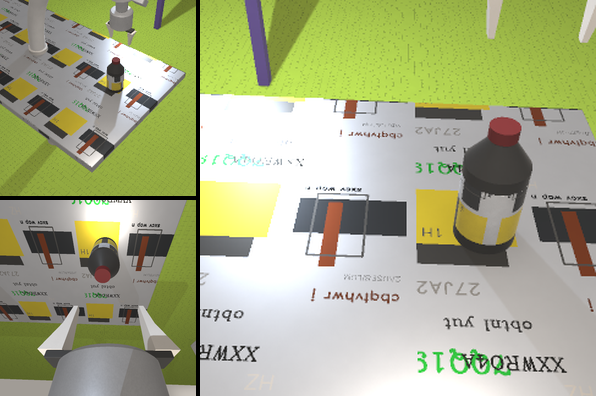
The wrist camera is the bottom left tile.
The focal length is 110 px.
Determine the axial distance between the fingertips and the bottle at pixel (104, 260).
Something like 11.0 centimetres.
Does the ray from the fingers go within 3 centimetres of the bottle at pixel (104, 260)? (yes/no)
Yes
